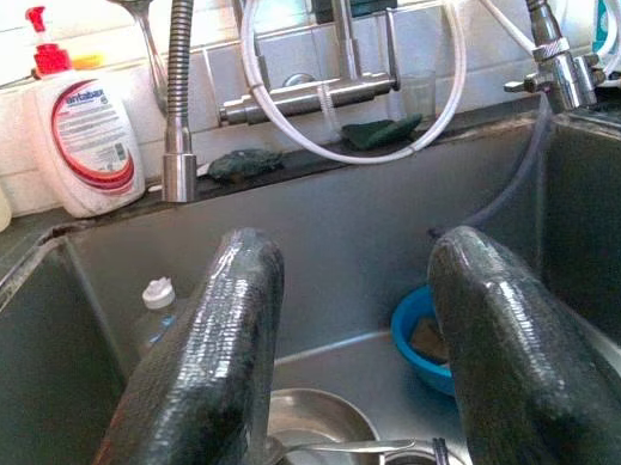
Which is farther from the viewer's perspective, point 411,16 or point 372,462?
point 411,16

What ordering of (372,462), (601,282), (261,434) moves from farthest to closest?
(601,282), (372,462), (261,434)

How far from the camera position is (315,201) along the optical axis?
48.7 centimetres

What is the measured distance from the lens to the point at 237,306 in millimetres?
69

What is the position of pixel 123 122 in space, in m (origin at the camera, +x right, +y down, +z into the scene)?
(-0.183, -0.108, 0.467)

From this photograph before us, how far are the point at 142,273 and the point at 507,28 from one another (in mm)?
433

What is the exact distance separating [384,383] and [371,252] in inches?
5.41

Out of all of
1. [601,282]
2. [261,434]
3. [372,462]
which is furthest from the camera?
[601,282]

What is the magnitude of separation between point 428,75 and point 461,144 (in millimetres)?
84

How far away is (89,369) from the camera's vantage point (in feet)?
1.445

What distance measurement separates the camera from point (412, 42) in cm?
50.0

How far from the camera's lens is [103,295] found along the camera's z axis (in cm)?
47.9

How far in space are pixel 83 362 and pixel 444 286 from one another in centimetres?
42.7

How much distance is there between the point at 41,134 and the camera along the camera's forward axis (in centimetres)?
43.1

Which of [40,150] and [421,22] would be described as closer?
[40,150]

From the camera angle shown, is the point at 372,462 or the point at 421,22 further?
the point at 421,22

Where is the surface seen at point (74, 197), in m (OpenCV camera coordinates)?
(-0.224, -0.033, 0.455)

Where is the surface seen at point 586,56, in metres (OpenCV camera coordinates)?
(0.206, -0.131, 0.344)

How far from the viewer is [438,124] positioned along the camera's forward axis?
499 millimetres

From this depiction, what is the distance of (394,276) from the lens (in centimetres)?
53.7

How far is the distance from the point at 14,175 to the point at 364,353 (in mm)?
417

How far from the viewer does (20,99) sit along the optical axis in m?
0.432

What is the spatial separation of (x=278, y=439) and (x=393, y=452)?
4.39 inches
